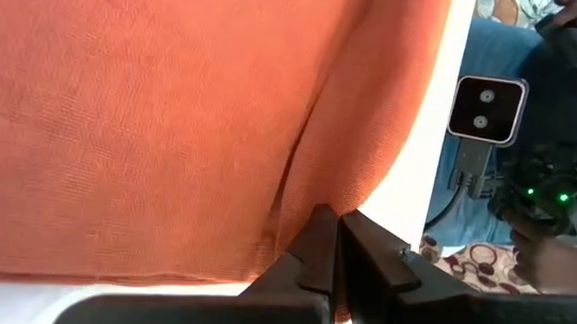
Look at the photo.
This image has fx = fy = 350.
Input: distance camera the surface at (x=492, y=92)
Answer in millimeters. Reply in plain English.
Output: The distance between the lens and the surface at (x=492, y=92) is 241 millimeters.
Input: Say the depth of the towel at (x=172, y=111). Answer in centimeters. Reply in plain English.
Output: Seen from the camera, the towel at (x=172, y=111) lies at a depth of 9.2 centimeters.
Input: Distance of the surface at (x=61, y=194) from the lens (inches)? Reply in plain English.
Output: Seen from the camera, the surface at (x=61, y=194) lies at a depth of 3.1 inches.
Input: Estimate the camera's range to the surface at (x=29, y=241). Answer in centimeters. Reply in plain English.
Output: The surface at (x=29, y=241) has a depth from the camera of 7.5 centimeters.
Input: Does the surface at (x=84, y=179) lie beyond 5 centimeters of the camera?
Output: yep
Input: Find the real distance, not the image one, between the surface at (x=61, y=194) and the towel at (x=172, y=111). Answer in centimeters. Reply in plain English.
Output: The surface at (x=61, y=194) and the towel at (x=172, y=111) are 3.2 centimeters apart.
